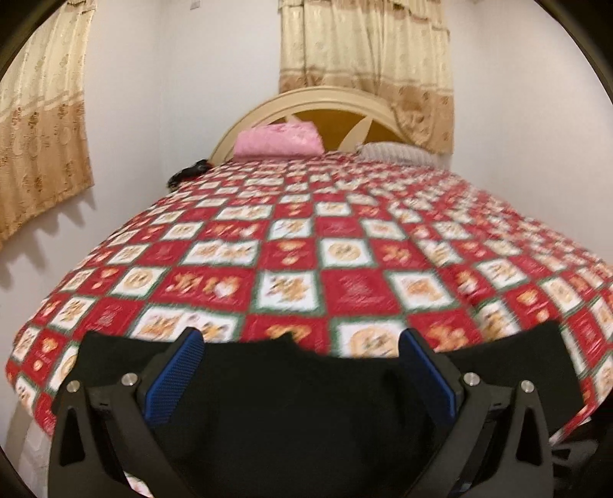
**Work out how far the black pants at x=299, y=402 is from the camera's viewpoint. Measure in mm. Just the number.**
167

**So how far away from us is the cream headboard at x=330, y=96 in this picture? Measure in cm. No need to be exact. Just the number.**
144

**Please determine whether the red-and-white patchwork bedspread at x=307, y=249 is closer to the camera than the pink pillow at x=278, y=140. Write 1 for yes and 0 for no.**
1

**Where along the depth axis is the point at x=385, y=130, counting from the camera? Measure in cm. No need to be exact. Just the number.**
154

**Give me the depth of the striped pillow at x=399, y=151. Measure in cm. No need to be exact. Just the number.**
139

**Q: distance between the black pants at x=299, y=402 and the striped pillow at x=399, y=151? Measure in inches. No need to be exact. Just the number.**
65

